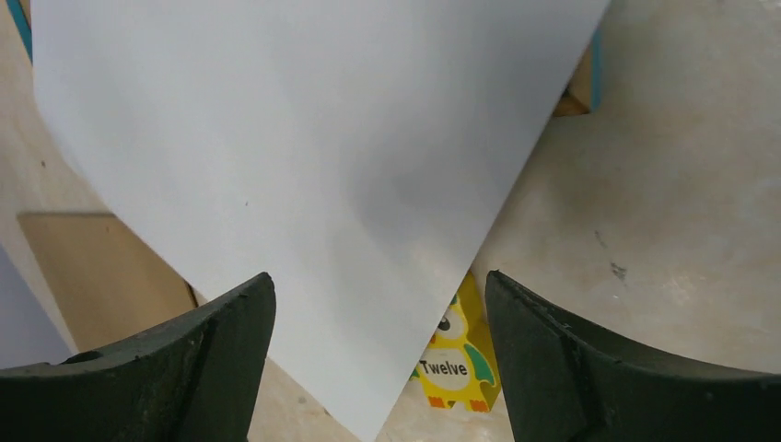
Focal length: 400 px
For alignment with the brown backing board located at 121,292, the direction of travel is left.
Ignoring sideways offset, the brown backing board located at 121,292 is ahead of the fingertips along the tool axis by 14.9 cm.
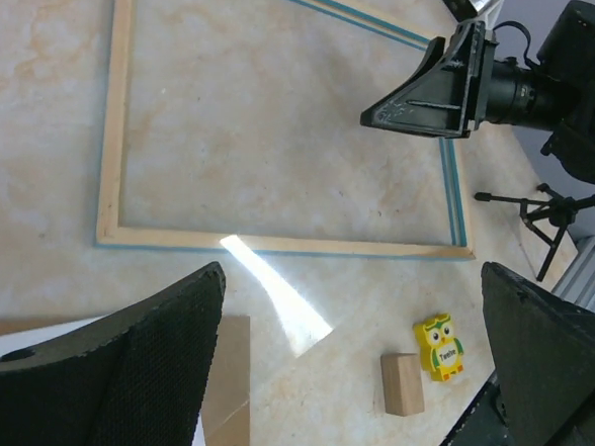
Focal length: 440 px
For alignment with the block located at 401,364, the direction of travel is right.
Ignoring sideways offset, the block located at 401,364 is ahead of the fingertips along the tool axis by 9.7 cm.
